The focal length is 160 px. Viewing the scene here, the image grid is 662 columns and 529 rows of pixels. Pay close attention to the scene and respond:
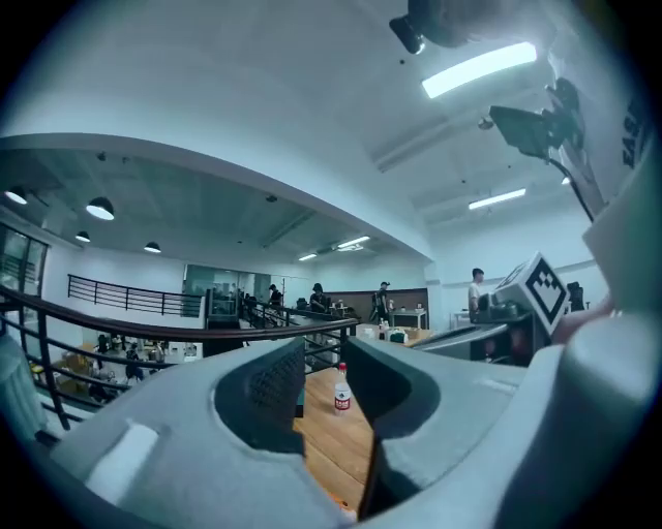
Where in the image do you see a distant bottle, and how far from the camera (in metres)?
(339, 390), 0.502 metres

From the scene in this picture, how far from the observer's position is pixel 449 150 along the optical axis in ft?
6.519

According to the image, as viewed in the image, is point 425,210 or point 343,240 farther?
point 343,240

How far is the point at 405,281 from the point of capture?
4.852 m

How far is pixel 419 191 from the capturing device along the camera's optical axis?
3185mm

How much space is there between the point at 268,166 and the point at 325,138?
1128 mm

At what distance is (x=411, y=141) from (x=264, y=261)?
240.11 inches

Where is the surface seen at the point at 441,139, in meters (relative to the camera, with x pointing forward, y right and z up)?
(1.668, 1.700, 1.832)

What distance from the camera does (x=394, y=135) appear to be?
2023 millimetres

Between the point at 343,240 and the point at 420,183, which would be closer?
the point at 420,183

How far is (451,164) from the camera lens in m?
2.267

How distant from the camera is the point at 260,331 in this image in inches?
38.89

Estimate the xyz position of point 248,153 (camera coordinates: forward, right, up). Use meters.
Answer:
(1.048, -0.643, 0.892)

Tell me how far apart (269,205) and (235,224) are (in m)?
1.843

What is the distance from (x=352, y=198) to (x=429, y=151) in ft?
6.347

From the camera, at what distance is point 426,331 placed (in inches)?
70.21

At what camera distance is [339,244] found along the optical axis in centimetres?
523.4

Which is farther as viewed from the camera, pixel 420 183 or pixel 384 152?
pixel 420 183
